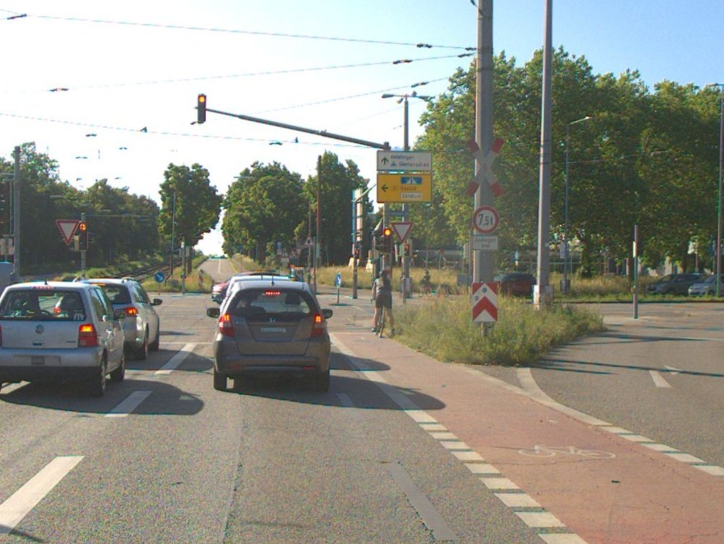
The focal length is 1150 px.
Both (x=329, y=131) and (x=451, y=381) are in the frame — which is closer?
(x=451, y=381)

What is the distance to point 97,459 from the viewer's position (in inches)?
382

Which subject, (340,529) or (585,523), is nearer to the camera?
(340,529)

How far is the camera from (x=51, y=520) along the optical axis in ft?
24.0

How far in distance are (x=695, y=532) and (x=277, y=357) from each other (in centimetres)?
917

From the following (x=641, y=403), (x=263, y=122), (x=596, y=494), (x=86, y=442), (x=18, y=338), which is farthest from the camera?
(x=263, y=122)

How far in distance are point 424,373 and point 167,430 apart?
886cm

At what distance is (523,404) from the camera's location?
49.9 ft

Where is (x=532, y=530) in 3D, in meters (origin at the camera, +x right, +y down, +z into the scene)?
(1.07, 1.56, 7.36)

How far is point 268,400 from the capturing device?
14828 mm

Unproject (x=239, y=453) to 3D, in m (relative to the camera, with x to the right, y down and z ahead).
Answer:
(-1.10, 1.55, 10.28)

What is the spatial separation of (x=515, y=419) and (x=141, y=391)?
17.1ft

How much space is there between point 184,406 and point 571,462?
17.8ft

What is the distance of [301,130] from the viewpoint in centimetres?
3891

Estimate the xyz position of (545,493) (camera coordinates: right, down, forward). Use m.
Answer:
(1.37, 1.57, 8.70)

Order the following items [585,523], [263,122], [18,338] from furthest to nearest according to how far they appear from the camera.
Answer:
1. [263,122]
2. [18,338]
3. [585,523]

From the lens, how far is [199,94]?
36629mm

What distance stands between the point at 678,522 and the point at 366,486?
2.32 m

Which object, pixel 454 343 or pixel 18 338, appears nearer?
pixel 18 338

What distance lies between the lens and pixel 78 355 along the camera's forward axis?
14678 mm

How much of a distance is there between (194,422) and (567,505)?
5.37 m

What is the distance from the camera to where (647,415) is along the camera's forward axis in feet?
47.2

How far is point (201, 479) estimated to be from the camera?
29.3ft
